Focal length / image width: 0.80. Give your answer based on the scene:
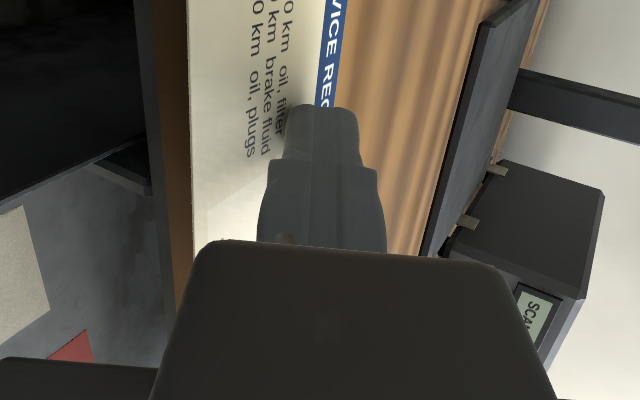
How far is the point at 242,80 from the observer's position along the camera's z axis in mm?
134

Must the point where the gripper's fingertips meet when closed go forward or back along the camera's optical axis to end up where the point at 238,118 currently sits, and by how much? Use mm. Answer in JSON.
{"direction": "back", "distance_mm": 28}

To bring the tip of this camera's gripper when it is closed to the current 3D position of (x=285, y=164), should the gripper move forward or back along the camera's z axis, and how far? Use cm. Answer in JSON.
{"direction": "back", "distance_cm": 4.0}

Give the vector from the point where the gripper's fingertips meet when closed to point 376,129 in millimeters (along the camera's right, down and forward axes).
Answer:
(26, -11, 77)

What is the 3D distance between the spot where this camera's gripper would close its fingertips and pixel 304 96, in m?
0.012

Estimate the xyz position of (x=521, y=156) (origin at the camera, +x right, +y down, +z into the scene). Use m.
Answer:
(0.308, -0.066, 0.787)

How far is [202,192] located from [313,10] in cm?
6.4

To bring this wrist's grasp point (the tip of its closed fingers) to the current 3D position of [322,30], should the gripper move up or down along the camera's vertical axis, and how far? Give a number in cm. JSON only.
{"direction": "up", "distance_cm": 3.1}

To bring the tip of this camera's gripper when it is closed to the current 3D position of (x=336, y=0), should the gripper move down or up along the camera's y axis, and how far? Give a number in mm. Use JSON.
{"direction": "up", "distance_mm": 41}

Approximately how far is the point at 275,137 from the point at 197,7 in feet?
0.183

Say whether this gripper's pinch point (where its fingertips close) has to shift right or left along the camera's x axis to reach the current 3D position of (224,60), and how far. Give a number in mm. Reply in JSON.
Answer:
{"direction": "left", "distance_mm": 24}

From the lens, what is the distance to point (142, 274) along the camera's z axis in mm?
1280

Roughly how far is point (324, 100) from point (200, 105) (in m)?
0.067

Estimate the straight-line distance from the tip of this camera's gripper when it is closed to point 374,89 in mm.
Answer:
66

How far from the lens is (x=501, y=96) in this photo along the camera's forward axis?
496mm

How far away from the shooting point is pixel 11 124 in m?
0.249

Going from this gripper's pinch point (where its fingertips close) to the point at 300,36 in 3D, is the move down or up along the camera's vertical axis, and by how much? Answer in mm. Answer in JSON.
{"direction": "up", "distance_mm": 26}

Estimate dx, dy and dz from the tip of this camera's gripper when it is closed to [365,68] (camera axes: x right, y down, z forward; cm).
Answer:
(1.8, -3.0, 3.9)

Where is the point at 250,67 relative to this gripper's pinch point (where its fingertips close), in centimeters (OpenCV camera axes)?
(-1.9, -1.2, -3.2)

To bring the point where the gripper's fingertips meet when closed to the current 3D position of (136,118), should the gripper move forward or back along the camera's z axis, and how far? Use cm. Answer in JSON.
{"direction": "forward", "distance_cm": 9.9}
